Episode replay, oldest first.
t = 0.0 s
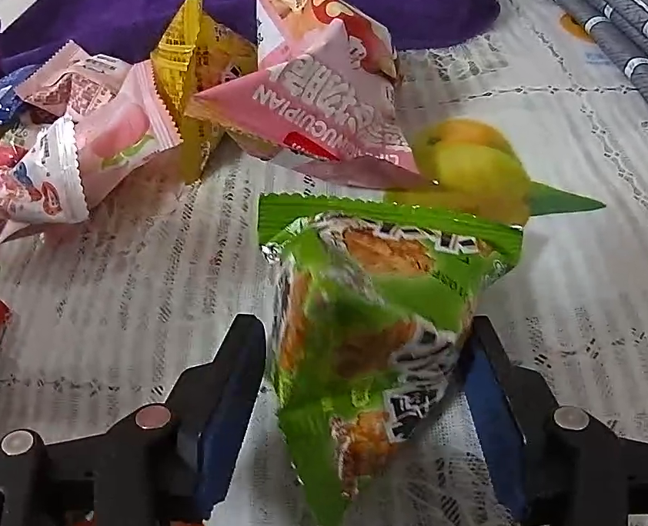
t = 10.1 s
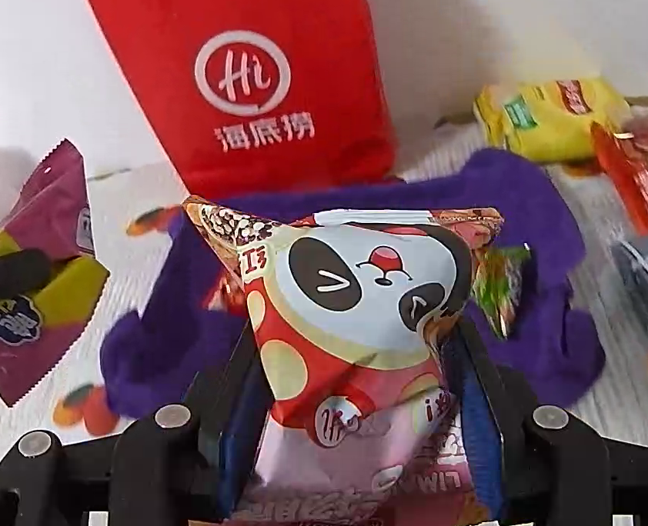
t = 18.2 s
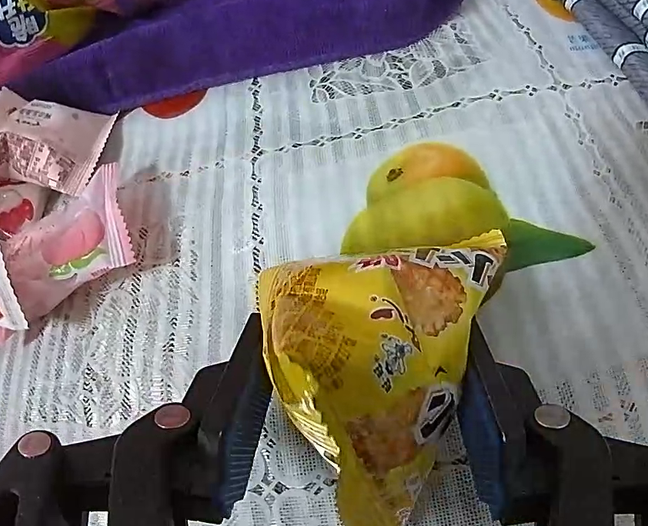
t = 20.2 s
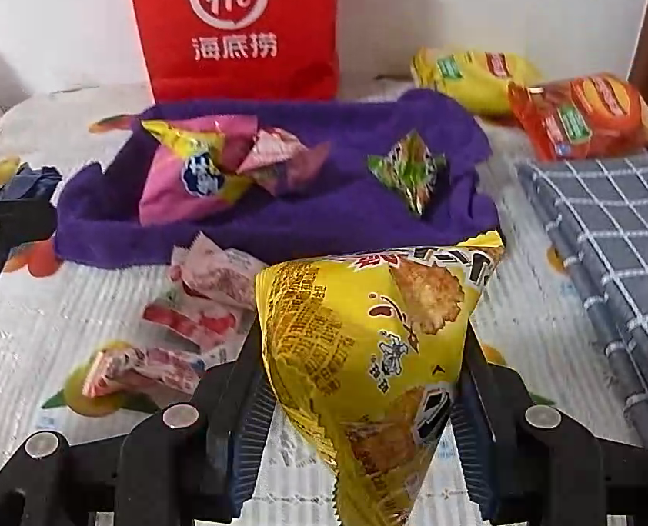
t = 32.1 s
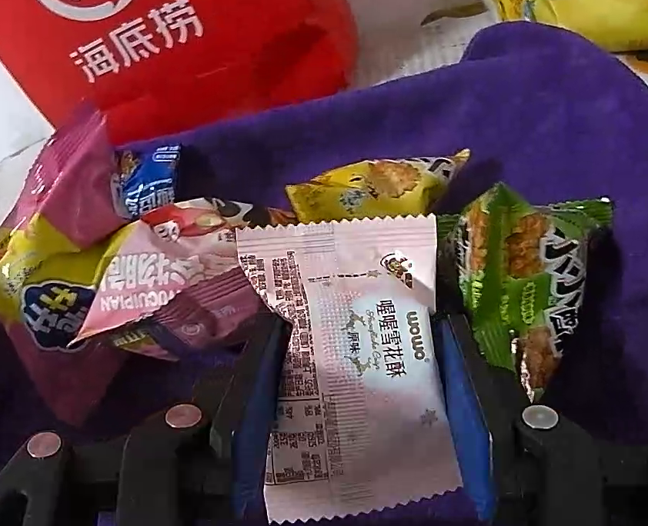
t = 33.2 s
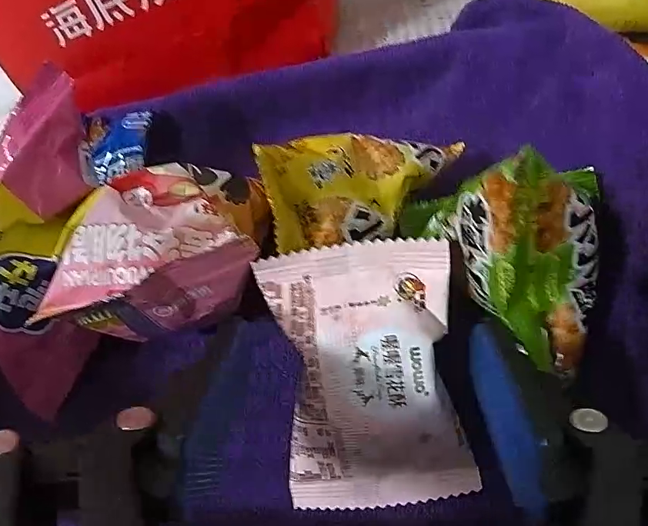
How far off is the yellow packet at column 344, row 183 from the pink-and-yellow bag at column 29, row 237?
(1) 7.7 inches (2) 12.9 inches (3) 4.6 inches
3

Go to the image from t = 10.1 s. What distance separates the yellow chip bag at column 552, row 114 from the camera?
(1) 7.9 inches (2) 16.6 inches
2

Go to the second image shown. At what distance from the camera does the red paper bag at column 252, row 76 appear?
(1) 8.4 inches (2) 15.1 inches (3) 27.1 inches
2

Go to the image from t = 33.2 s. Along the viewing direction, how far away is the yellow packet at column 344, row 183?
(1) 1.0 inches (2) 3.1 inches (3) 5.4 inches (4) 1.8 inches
3

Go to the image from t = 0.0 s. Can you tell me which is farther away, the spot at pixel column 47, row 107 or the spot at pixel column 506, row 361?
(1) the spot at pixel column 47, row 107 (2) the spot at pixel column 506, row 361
1

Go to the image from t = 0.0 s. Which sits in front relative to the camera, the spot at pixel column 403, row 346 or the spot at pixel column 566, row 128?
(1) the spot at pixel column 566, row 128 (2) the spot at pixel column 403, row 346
2

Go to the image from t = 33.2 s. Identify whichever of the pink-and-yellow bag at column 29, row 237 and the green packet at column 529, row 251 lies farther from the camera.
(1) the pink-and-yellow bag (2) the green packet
1

